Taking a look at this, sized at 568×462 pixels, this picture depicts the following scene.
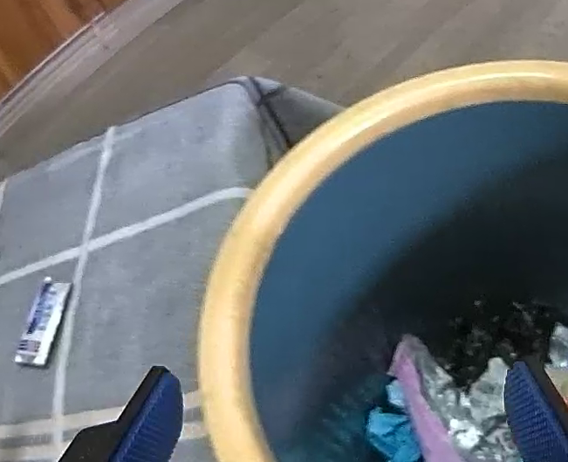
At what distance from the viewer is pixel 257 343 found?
229 millimetres

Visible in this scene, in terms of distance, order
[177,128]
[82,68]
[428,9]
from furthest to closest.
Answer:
[82,68] > [428,9] > [177,128]

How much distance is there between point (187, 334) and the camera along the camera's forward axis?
0.259m

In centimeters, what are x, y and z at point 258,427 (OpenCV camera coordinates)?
(-1.1, 7.4, 19.4)

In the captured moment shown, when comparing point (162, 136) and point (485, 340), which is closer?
point (485, 340)

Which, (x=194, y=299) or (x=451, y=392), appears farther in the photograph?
(x=451, y=392)

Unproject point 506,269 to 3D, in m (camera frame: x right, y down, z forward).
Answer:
(0.154, 0.027, 0.351)

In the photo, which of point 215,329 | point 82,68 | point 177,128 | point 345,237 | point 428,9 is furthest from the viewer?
point 82,68

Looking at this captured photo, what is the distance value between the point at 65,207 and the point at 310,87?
44.2 cm

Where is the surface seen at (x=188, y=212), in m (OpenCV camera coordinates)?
(-0.055, -0.011, 0.309)

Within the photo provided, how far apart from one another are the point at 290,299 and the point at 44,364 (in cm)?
15.5

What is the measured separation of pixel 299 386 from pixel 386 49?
583 mm

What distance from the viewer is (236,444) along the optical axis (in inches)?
7.17

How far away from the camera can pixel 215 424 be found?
0.190 metres

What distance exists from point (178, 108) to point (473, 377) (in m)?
0.276

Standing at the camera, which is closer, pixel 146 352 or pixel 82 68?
pixel 146 352

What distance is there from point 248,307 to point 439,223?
5.88 inches

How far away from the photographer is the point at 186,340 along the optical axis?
257 mm

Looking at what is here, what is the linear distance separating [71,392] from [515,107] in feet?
0.918

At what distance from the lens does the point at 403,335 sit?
0.361 m

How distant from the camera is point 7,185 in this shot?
1.367 feet

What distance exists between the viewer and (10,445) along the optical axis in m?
0.263

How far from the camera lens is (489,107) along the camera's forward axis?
0.841 ft
